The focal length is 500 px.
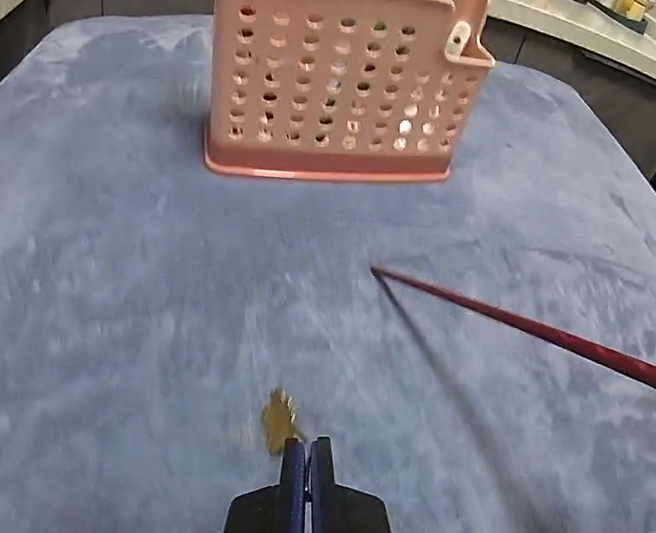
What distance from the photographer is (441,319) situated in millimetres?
286

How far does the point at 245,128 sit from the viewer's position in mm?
313

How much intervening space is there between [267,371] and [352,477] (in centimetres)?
6.7

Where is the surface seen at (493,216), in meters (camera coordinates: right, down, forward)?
(0.125, -0.040, 0.363)

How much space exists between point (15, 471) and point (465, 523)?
0.213m

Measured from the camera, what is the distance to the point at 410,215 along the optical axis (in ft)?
1.123

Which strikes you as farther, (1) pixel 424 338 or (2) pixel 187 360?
(1) pixel 424 338

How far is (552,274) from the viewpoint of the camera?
1.094 feet

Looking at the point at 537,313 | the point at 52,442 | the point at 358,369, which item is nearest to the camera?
the point at 52,442

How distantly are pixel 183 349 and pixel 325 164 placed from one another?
0.168 metres

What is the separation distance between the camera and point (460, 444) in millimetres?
233

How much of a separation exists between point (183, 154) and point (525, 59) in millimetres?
730

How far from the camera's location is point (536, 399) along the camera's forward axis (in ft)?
0.854

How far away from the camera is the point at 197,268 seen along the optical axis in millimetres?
277

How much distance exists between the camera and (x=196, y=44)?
475 millimetres

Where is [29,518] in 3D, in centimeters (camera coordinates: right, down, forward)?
(-13.1, 10.6, 16.7)

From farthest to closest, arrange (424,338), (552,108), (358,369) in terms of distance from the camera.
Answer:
(552,108), (424,338), (358,369)

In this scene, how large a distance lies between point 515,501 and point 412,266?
154 mm

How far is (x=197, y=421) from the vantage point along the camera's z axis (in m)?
0.217

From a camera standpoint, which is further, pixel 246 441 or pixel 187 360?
pixel 187 360

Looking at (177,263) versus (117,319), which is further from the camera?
(177,263)

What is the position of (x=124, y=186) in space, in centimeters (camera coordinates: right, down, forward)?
(-13.5, -5.6, 31.2)

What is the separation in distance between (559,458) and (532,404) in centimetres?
3.5
